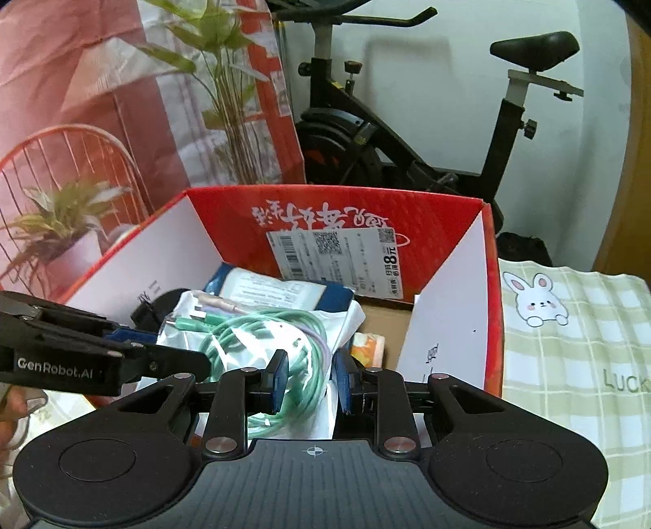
The orange-and-white wrapper @ [368, 348] has a depth from the camera of twenty-four centimetres.
Along the camera's viewing axis, point [518, 370] is twenty-two centimetres out.
The scene depth at the black exercise bike @ [391, 140] is eighty-two centimetres.
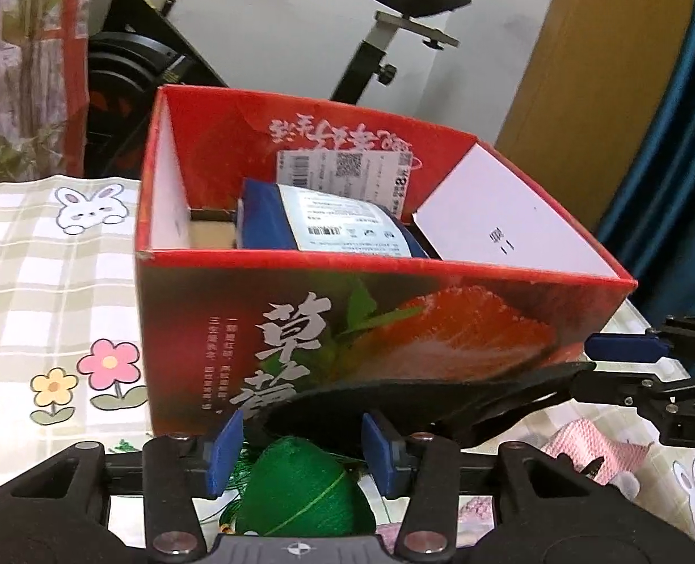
The strawberry box @ [365, 319] has a depth from the camera of eighteen centimetres.
Along the camera's viewing axis, point [581, 289] is twenty-two centimetres out.
The scene depth at point [320, 374] is twenty centimetres.
